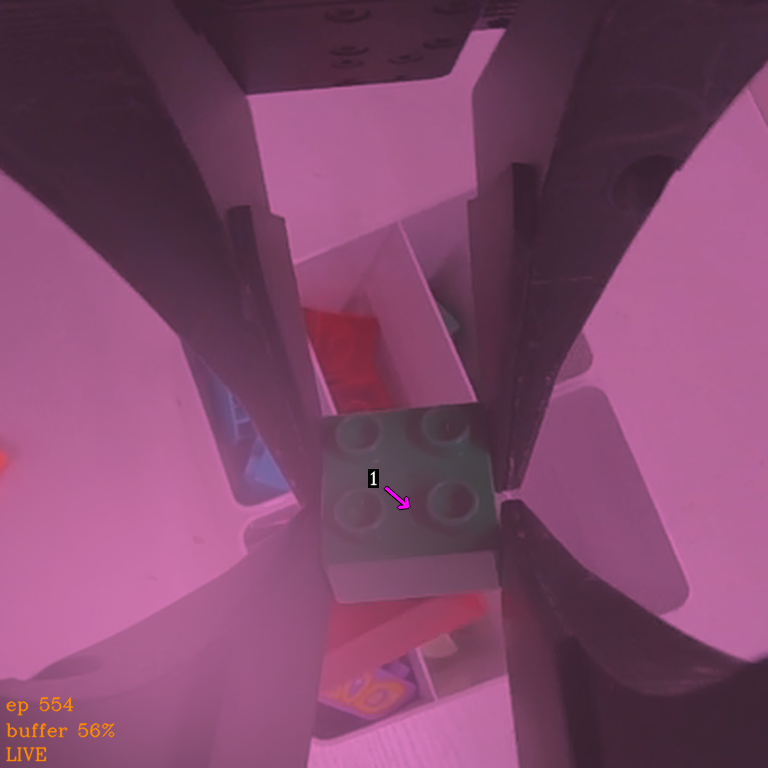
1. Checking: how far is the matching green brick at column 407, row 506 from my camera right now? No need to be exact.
About 138 mm
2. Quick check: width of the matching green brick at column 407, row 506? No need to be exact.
About 32 mm
